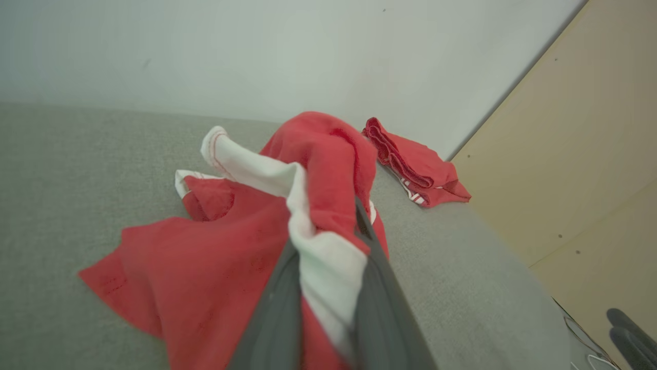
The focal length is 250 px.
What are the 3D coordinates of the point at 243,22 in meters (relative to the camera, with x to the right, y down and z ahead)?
(-0.132, -0.270, 0.374)

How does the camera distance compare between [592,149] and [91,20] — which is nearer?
[91,20]

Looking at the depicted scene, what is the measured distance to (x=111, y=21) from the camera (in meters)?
0.29

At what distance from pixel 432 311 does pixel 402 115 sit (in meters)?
0.66

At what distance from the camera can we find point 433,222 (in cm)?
35.7

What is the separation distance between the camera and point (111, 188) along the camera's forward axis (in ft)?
0.54

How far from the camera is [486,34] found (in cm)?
70.0

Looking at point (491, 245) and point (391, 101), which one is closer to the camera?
point (491, 245)

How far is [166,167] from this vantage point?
0.663 feet

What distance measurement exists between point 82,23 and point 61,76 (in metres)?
0.08

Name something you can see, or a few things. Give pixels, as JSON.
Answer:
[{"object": "garment", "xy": [205, 267]}]

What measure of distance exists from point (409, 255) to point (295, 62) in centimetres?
40.2

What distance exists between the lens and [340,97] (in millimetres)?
588

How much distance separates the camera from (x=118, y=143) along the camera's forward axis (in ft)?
0.65

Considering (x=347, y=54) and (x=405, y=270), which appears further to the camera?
(x=347, y=54)

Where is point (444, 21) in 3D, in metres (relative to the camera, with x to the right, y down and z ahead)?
(0.284, -0.429, 0.589)

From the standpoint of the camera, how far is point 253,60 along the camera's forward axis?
0.42 metres

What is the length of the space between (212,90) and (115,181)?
308 millimetres
